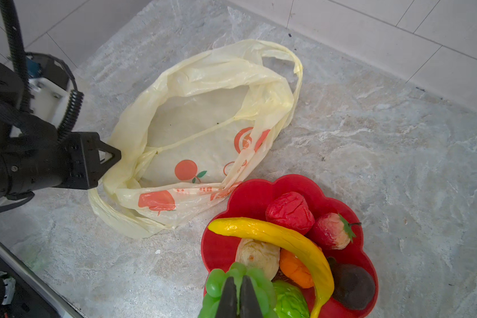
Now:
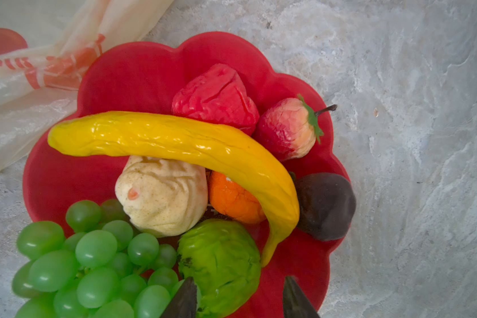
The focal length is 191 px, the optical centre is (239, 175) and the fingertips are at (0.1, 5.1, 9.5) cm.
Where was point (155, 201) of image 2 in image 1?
[259, 264]
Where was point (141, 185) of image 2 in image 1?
[254, 254]
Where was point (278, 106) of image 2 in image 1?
[326, 217]
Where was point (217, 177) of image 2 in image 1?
[286, 254]
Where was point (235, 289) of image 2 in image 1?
out of view
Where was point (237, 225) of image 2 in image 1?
[296, 288]
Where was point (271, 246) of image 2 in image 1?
[317, 308]
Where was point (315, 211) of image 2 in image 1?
[342, 289]
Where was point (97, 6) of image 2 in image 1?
[241, 169]
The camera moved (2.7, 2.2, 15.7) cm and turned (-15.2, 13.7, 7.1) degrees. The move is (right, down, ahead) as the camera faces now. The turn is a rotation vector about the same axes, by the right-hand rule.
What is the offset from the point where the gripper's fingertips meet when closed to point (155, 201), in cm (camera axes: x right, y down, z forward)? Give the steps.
Same point in image 1: (259, 264)
Lens distortion: small
With the camera's turn undone = (259, 264) rotated by (15.2, -13.7, -7.1) degrees = (220, 208)
Shift in x = 220 - 155 = 65 px
Pixels from centre = 220 - 239 = -19 px
Depth = (focal length × move right - pixels from centre × move ahead) / shift = (191 × 2.7 - (-19) × 15.7) / 65 = (515.7 - (-298.3)) / 65 = 814 / 65 = 12.5 cm
Right of the camera = (x - centre x) × depth / focal length = (155 - 239) × 12.5 / 191 = -5.5 cm
Down from the camera = (y - centre y) × depth / focal length = (201 - 175) × 12.5 / 191 = 1.7 cm
Offset = (right, down, depth) - fingertips = (-5.5, 1.7, 12.5) - (0.1, 5.1, 9.5) = (-5.6, -3.4, 3.0) cm
Between the fingers? no
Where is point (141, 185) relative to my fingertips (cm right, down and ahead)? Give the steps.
Same point in image 1: (254, 254)
Lens distortion: small
With the camera's turn undone = (254, 254) rotated by (15.2, -13.7, -7.1) degrees = (214, 200)
Shift in x = 214 - 141 = 73 px
Pixels from centre = 214 - 239 = -25 px
Depth = (focal length × move right - pixels from centre × move ahead) / shift = (191 × 2.7 - (-25) × 15.7) / 73 = (515.7 - (-392.5)) / 73 = 908.2 / 73 = 12.4 cm
Right of the camera = (x - centre x) × depth / focal length = (141 - 239) × 12.4 / 191 = -6.4 cm
Down from the camera = (y - centre y) × depth / focal length = (185 - 175) × 12.4 / 191 = 0.6 cm
Offset = (right, down, depth) - fingertips = (-6.4, 0.6, 12.4) - (0.1, 5.1, 9.5) = (-6.5, -4.5, 2.9) cm
Between the fingers? no
